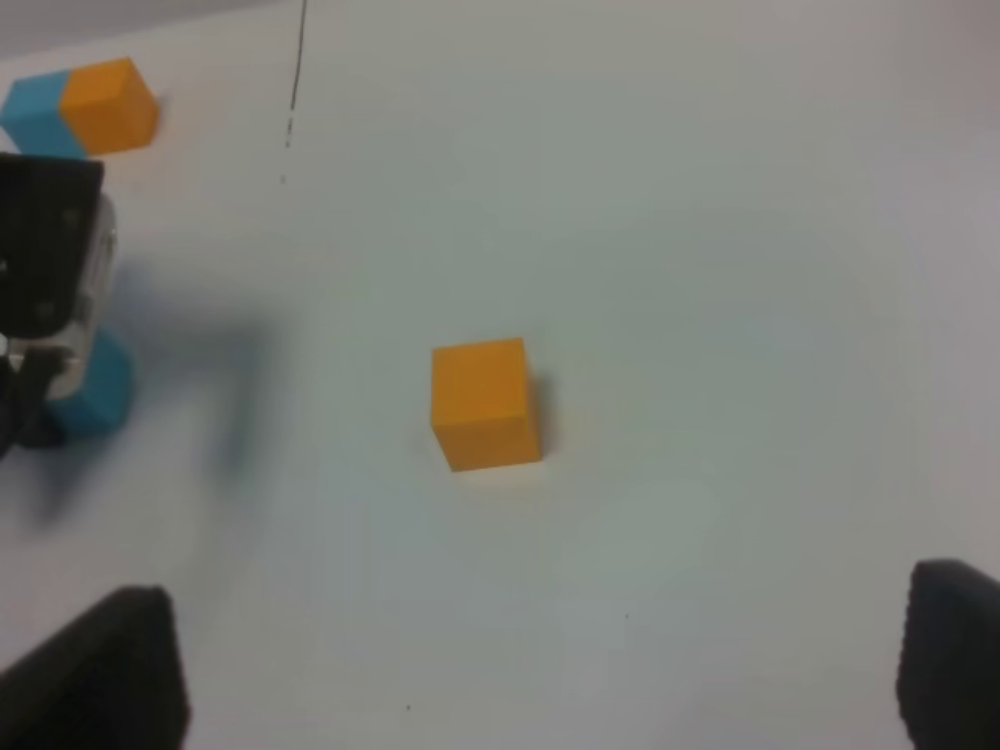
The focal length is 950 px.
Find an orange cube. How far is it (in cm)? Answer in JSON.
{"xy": [486, 403], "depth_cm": 33.2}
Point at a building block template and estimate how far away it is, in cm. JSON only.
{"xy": [78, 107], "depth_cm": 48.3}
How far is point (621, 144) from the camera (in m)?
0.47
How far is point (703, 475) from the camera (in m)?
0.35
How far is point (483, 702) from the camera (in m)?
0.30
